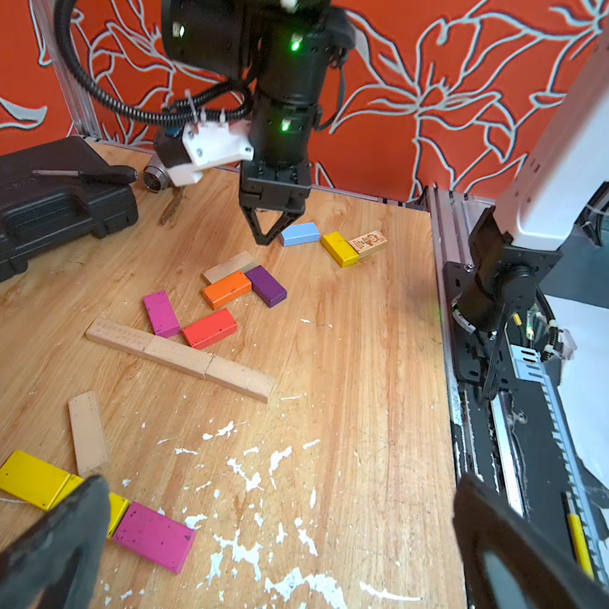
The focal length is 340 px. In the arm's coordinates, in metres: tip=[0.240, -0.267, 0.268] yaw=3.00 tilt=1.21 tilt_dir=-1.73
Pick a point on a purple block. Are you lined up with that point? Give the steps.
Purple block: pixel (151, 535)
Going straight down, the gripper lands at: (265, 585)
Offset right in the picture ≈ -0.095 m
Offset up in the picture ≈ 0.029 m
Picture right, in the arm's axes = (cos(yaw), sin(yaw)) = (cos(3.00), sin(3.00)) = (-0.990, 0.141)
Picture up, in the arm's axes = (-sin(yaw), cos(yaw)) = (-0.141, -0.990)
Move = offset right × picture right + offset up × picture up = -0.095 × (-0.990, 0.141) + 0.029 × (-0.141, -0.990) = (0.090, -0.042) m
Target = tip + move = (0.240, -0.267) + (0.090, -0.042) = (0.330, -0.309) m
Length of the move = √(0.090² + (-0.042)²) = 0.099 m
Lined up (within 0.02 m)? 0.099 ≥ 0.02, so no
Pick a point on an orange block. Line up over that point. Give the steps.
Orange block: pixel (233, 286)
Going straight down, the gripper lands at: (265, 585)
Offset right in the picture ≈ -0.054 m
Offset up in the picture ≈ 0.298 m
Picture right, in the arm's axes = (cos(yaw), sin(yaw)) = (cos(3.00), sin(3.00)) = (-0.990, 0.141)
Picture up, in the arm's axes = (-sin(yaw), cos(yaw)) = (-0.141, -0.990)
Move = offset right × picture right + offset up × picture up = -0.054 × (-0.990, 0.141) + 0.298 × (-0.141, -0.990) = (0.011, -0.303) m
Target = tip + move = (0.240, -0.267) + (0.011, -0.303) = (0.251, -0.570) m
Length of the move = √(0.011² + (-0.303)²) = 0.303 m
Lined up before moving (within 0.02 m)? 0.303 ≥ 0.02, so no
